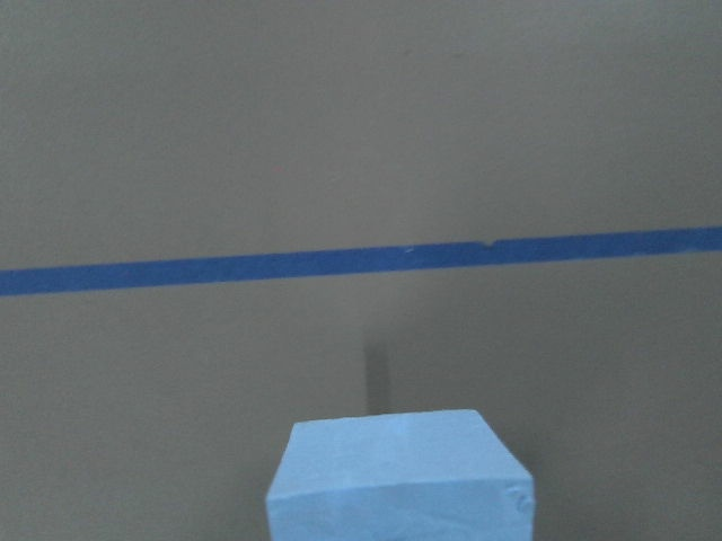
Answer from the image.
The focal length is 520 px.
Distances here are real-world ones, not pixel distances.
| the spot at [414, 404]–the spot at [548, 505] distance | 2.6 in. |
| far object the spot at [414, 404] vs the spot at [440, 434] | The spot at [414, 404]. |
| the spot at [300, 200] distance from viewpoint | 7.8 in. |
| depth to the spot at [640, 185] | 8.0 in. |
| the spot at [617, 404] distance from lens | 7.9 in. |
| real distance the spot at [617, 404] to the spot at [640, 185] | 3.4 in. |
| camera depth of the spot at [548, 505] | 7.9 in. |
